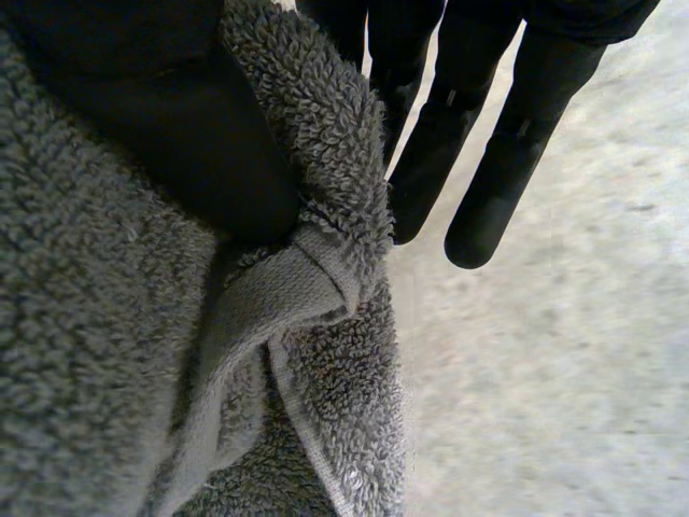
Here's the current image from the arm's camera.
What margin of depth does pixel (633, 54) have over pixel (391, 43)? Use a full sentence.
Relative to pixel (391, 43), pixel (633, 54) is further back by 16.7 in.
Range to pixel (519, 469)? Use a full sentence.
Seen from the camera, pixel (519, 469) lies at a depth of 18.2 in.
Depth estimate for pixel (439, 236), please. Use a full sentence.
Pixel (439, 236) has a depth from the camera of 22.4 in.
Determine whether pixel (395, 305) or pixel (537, 136) is closer to the camera. Use a full sentence.
Of pixel (395, 305) and pixel (537, 136), the one in front from the camera's view is pixel (537, 136).
Pixel (439, 236) to pixel (519, 469), how far? Use a full sentence.
The distance of pixel (439, 236) from pixel (519, 469) is about 11.3 in.
Is pixel (461, 306) more than 8.8 in from where the picture was taken?
Yes.
